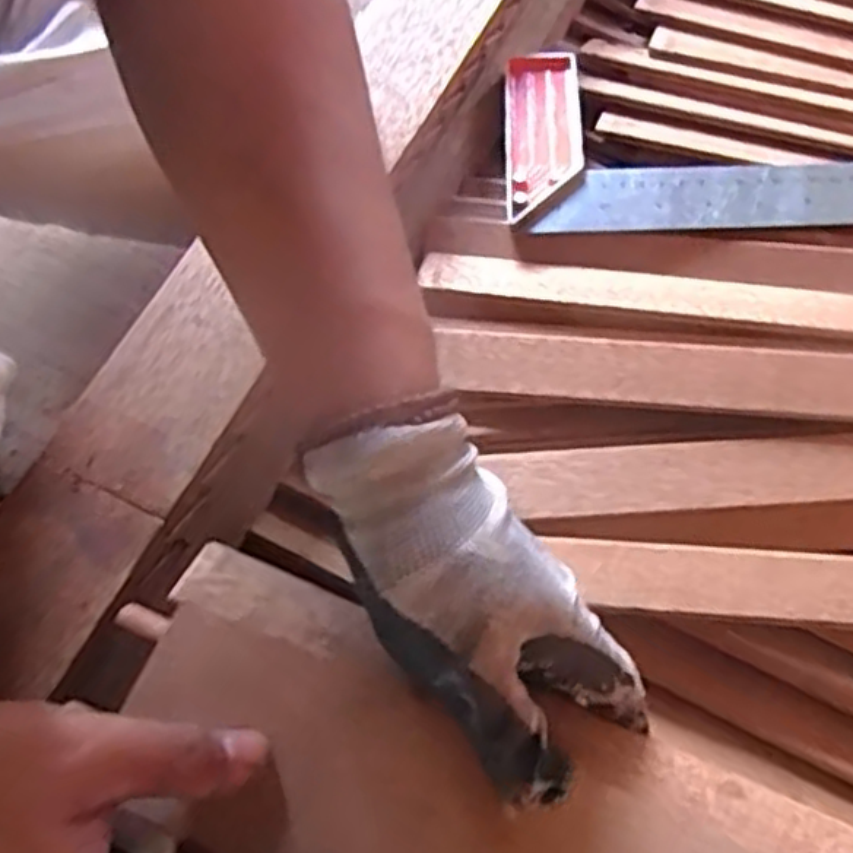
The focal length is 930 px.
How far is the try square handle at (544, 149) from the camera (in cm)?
49.9
